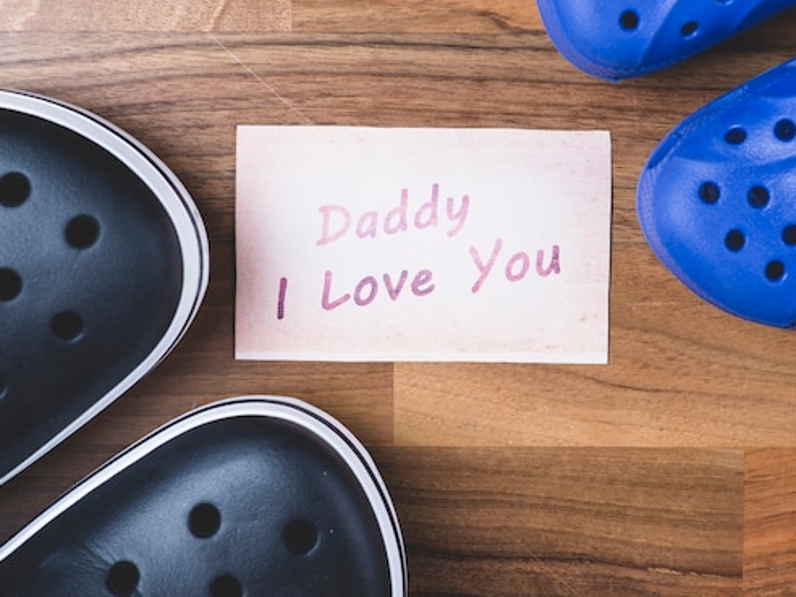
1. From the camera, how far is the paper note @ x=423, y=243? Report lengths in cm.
58.0
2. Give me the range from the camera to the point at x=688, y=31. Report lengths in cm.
55.1
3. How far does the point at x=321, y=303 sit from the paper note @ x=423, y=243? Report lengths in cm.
4.6
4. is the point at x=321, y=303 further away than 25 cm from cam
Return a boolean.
True
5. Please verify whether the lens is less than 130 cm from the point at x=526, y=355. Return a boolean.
True
